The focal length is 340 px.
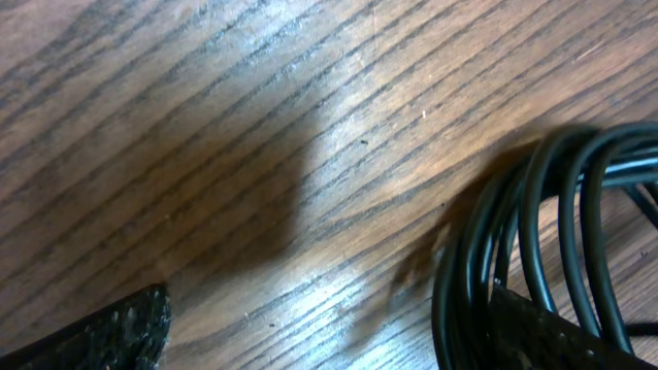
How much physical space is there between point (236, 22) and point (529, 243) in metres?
0.104

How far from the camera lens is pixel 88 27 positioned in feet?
0.261

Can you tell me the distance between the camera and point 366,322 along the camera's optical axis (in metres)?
0.117

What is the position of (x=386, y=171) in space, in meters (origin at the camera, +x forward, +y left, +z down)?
(0.107, -0.018, -0.004)

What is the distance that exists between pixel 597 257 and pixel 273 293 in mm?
98

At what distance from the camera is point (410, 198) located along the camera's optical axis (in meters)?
0.111

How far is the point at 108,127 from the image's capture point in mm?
85

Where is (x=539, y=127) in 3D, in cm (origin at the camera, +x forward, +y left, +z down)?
(11.8, -7.5, -2.1)

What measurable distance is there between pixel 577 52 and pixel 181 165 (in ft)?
0.446

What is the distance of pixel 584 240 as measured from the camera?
0.331 ft

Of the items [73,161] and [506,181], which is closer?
[73,161]

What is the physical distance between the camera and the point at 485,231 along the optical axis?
0.354 feet

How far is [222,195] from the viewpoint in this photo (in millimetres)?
95

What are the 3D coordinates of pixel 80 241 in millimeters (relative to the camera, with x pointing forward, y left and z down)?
(89, 66, 15)

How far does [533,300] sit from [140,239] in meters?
0.114

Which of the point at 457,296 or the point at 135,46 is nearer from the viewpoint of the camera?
the point at 135,46

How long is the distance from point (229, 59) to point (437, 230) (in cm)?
8.5

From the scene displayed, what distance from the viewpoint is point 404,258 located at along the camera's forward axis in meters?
0.115

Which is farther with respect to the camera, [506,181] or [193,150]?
[506,181]

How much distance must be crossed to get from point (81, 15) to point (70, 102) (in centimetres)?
2.1

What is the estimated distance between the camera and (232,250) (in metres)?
0.100
